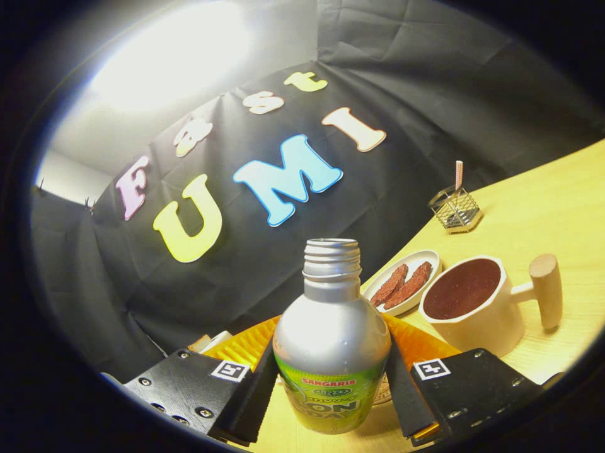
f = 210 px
> From the camera's point of view, is the spot at (200, 172) or the spot at (375, 367) farther away?
the spot at (200, 172)
> How much further away from here is the spot at (164, 178) than the spot at (304, 322), in cm? No need to be exact. Don't use digits.
sixty-nine centimetres
> Distance between the silver metal bottle at pixel (331, 340) and the spot at (336, 384) please
Answer in cm. No need to be exact. Don't use digits.
three centimetres
> Of the spot at (457, 133) and the spot at (336, 384), which has the smaller depth?
the spot at (336, 384)
> Tell me the distance from the camera to the silver metal bottle at pixel (331, 340). Answer in cm. No need to be exact. Don't use digits.
eight centimetres
